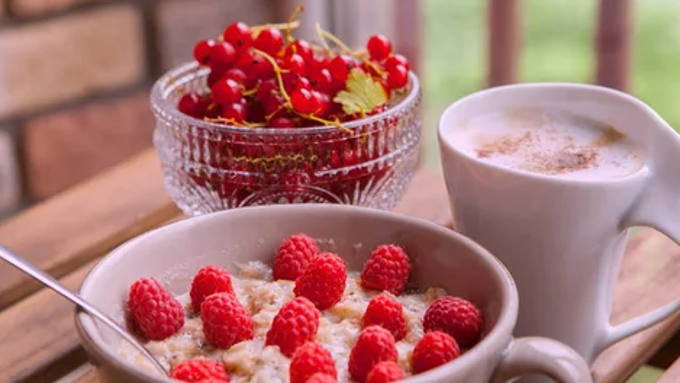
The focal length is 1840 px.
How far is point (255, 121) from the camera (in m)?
0.75
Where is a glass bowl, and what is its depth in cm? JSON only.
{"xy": [282, 155], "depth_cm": 73.8}
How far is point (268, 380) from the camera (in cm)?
61.9
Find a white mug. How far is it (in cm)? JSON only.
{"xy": [586, 215], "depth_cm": 67.8}
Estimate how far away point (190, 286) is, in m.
0.69
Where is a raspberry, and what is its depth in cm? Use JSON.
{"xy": [155, 309], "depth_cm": 65.0}
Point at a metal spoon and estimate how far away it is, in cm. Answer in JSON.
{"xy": [52, 285], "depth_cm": 65.2}
